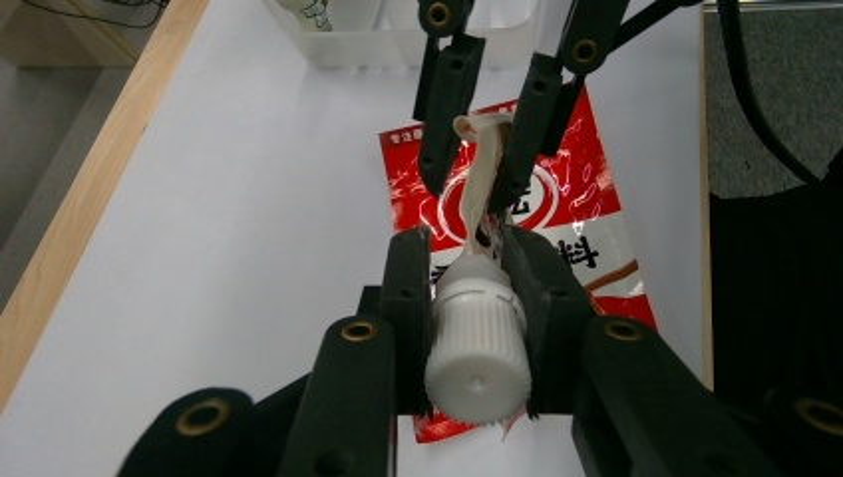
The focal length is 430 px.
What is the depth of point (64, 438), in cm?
32.4
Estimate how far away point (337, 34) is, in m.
0.355
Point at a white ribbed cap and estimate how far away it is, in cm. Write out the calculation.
Position in the image: (478, 382)
Edge pixels: (436, 338), (521, 338)
Apparent size = 521 − 436 = 85 px
Actual size ≈ 1.6 cm
Depth = focal length × actual size ÷ apparent size = 430 × 1.6 ÷ 85 = 8.1 cm
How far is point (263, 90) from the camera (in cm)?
41.4
